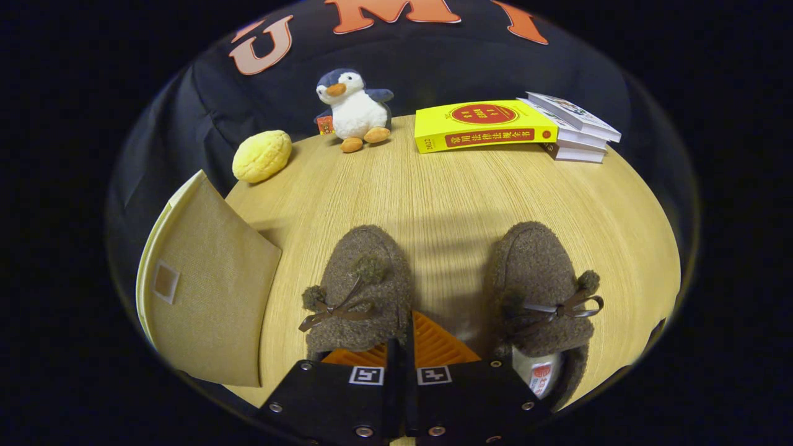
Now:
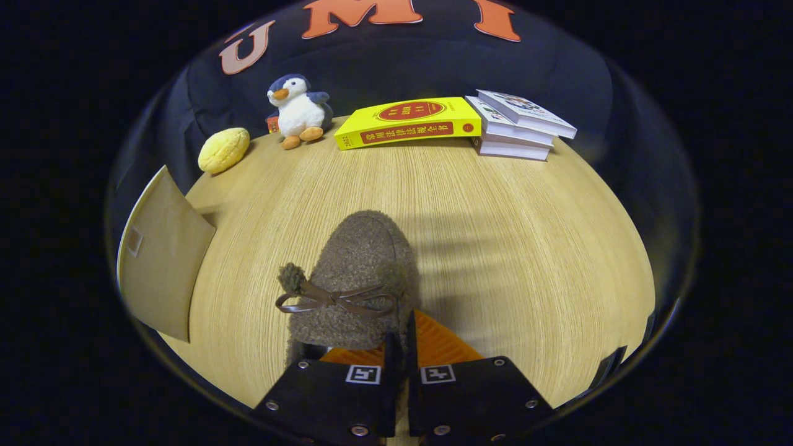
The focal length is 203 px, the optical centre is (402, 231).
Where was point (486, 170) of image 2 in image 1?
[566, 175]
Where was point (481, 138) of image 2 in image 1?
[557, 144]
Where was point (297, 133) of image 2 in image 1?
[359, 134]
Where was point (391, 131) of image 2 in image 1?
[478, 135]
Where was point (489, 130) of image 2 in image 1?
[560, 136]
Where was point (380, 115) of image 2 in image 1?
[454, 117]
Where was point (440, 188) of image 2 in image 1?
[542, 195]
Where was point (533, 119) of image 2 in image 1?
[592, 126]
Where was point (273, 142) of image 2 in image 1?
[321, 145]
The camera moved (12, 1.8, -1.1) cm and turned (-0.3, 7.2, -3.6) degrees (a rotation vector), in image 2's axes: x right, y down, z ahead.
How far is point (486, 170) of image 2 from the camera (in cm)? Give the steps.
Match in image 1: (566, 175)
Lens distortion: too large to triangulate
Depth ≈ 29.3 cm
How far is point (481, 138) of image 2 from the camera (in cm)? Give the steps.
Match in image 1: (557, 144)
Lens distortion: too large to triangulate
Depth ≈ 29.9 cm
